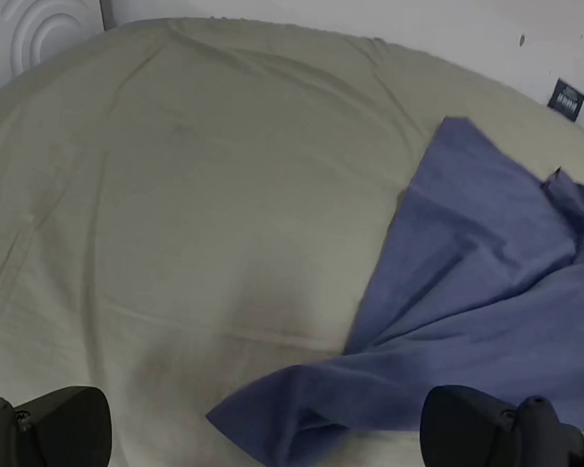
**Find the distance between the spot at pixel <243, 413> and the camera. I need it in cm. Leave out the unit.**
15.8

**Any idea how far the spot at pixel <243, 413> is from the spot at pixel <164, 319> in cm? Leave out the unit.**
8.4

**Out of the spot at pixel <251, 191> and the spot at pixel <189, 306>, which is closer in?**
spot at pixel <189, 306>

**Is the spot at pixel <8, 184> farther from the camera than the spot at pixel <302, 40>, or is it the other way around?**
spot at pixel <302, 40>

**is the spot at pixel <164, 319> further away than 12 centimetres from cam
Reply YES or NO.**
YES.

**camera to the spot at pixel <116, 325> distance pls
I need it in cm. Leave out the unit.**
18.0

